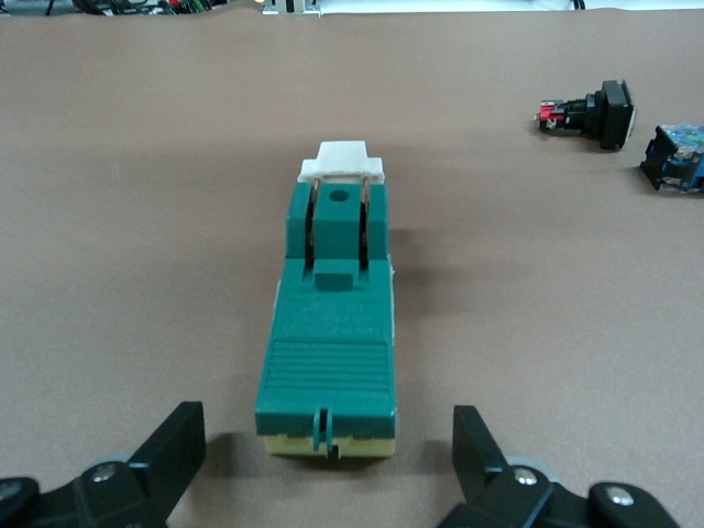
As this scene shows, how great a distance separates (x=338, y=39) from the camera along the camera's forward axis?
1.693 ft

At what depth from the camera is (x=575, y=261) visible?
0.223 m

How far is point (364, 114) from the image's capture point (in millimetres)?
357

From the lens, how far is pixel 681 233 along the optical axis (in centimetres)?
24.0

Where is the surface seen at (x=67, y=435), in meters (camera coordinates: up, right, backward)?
(-0.061, -0.105, -0.154)

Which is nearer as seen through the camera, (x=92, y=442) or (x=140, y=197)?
(x=92, y=442)

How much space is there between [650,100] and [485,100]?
0.147m

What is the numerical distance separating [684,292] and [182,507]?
0.778 feet

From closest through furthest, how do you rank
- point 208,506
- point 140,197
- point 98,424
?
point 208,506 < point 98,424 < point 140,197

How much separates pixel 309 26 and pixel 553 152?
1.303 feet

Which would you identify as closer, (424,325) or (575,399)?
(575,399)

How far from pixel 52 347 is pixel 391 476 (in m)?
0.153

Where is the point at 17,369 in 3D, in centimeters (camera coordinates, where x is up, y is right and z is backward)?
(-4.1, -14.0, -17.5)

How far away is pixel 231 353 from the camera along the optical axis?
18.1 cm

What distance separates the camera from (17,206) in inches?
10.27

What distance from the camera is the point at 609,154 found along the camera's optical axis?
307 mm

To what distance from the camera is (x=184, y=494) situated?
0.139 meters

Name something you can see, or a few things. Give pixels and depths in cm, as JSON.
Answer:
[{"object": "load switch", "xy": [331, 331], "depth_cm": 15.0}]
